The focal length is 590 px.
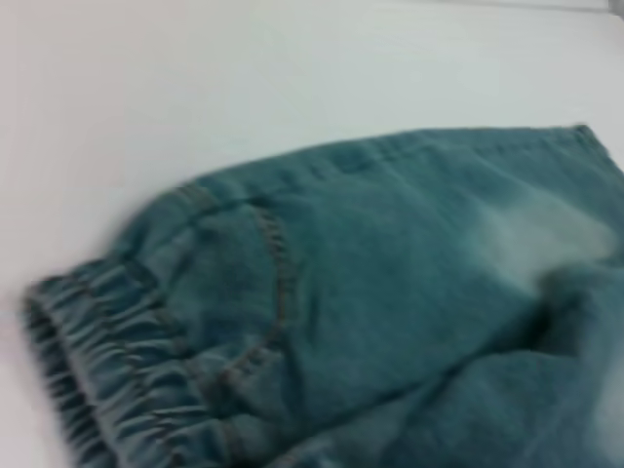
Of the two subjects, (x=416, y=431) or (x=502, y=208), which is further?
(x=502, y=208)

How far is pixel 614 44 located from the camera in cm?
72.2

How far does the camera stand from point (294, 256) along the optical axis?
304mm

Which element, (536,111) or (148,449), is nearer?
(148,449)

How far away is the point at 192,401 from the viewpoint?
232mm

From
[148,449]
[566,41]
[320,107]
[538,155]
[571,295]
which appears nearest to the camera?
[148,449]

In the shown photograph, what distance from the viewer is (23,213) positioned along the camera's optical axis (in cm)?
25.4

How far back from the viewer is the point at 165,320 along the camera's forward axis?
249 mm

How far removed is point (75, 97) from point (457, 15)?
0.395 meters

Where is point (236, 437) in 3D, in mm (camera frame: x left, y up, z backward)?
(26, -77, -230)

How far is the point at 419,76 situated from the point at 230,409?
326mm

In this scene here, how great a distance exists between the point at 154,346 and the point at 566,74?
0.529 metres

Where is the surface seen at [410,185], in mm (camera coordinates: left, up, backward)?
(-68, 33, -381)

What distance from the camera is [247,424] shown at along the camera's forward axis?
235mm

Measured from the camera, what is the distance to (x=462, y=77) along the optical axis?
0.500m

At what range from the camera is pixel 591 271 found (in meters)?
0.359

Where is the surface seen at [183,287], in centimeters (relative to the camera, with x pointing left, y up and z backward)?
(5.4, -2.2, -26.3)

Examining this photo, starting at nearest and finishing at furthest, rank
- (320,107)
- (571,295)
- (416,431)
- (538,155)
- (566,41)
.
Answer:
(416,431), (571,295), (320,107), (538,155), (566,41)

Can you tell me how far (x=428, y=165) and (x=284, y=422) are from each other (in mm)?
221

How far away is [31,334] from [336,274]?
147 millimetres

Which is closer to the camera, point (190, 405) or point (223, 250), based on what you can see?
point (190, 405)

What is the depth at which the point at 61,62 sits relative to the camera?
309 mm

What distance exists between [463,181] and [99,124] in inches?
9.44
